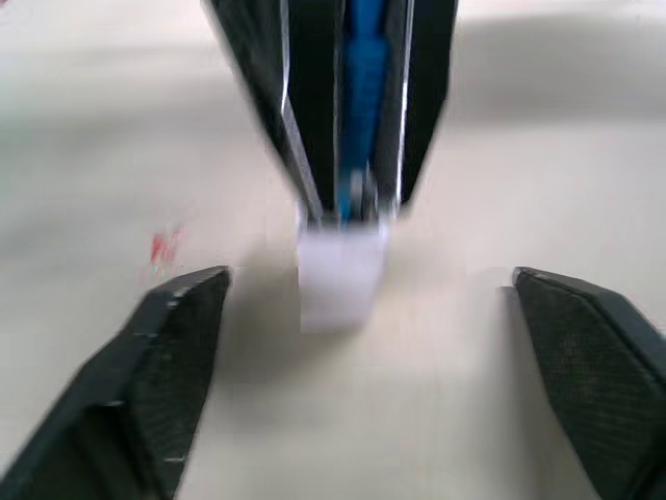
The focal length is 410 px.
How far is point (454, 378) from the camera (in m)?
0.09
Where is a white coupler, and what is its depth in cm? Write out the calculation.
Pixel: (340, 273)
Opposite edges: (298, 276), (382, 274)
Size in the image = √((382 - 298)² + (276 - 274)²) = 84 px
Real size ≈ 1.8 cm
Distance = focal length × real size / size in the image = 410 × 1.8 / 84 = 8.8 cm
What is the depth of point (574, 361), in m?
0.07
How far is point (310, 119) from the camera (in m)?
0.07
